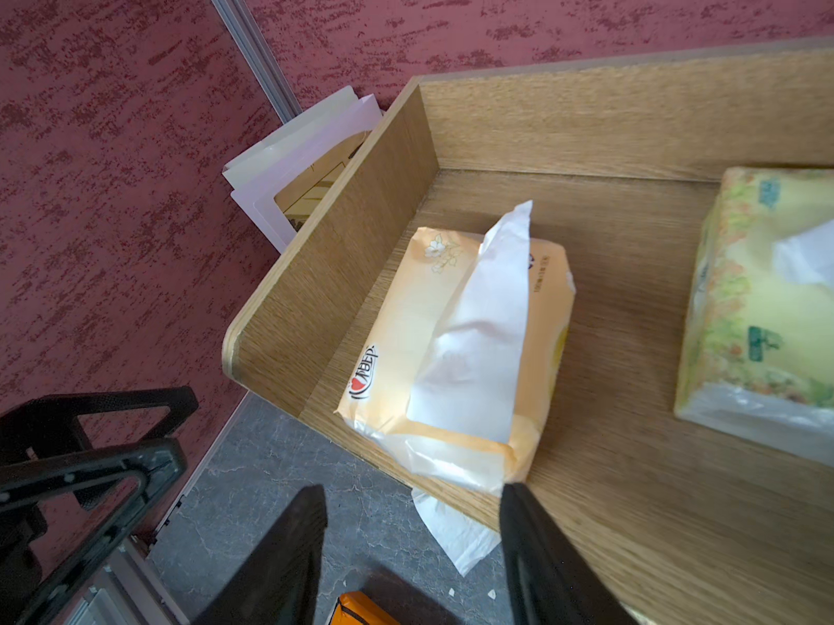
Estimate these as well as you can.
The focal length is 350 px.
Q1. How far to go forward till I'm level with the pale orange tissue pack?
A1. Around 5.2 cm to go.

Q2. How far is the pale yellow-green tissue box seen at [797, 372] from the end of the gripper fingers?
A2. It's 15.5 cm.

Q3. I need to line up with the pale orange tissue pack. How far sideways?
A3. I'd say 1.0 cm right.

